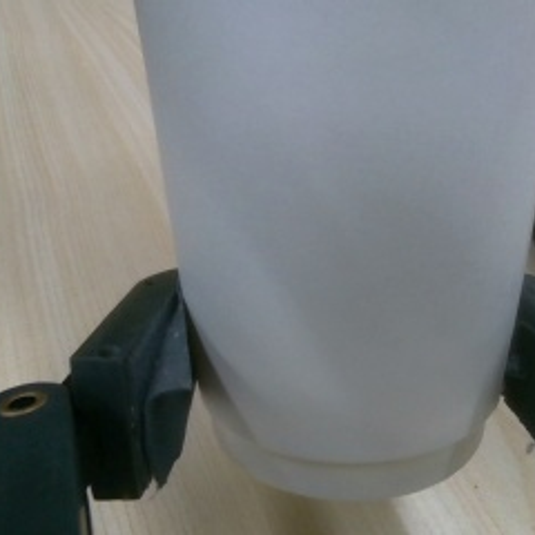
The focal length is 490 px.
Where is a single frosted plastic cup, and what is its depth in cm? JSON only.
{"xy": [353, 224], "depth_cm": 5.9}
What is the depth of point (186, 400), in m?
0.075
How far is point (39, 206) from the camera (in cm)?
20.4
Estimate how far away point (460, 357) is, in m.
0.071
